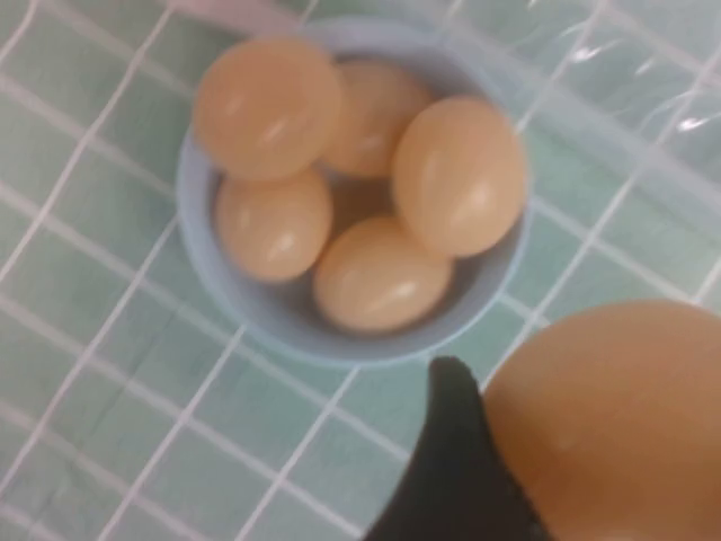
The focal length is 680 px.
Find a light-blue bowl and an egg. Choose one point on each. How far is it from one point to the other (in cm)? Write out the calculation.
Light-blue bowl: at (278, 315), depth ≈ 25.5 cm
Egg: at (459, 166), depth ≈ 21.2 cm
Gap in the image plane ≈ 7.8 cm
Depth gap = 25.5 - 21.2 = 4.3 cm
Distance = √(gap in the image plane² + depth gap²) = √(7.8² + 4.3²) = 8.9 cm
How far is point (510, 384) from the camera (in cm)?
10.8
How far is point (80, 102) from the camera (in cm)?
28.2
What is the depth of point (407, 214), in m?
0.224
